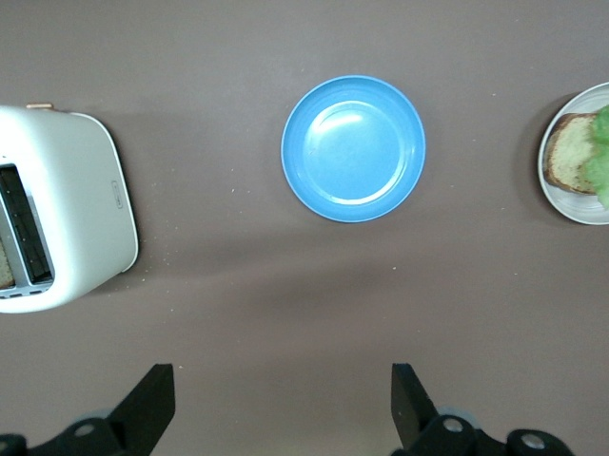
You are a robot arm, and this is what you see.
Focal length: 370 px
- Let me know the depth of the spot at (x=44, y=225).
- Maybe 0.384 m.
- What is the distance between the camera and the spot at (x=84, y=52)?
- Around 0.498 m.
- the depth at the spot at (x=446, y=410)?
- That's 0.622 m.
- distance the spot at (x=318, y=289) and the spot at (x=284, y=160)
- roughly 0.205 m
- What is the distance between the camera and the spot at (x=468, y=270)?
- Estimated at 0.572 m.
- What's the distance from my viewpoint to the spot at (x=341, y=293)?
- The spot at (x=341, y=293) sits about 0.577 m away.
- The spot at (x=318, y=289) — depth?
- It's roughly 0.575 m from the lens.
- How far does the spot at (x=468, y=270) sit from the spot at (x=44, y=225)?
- About 0.564 m apart.
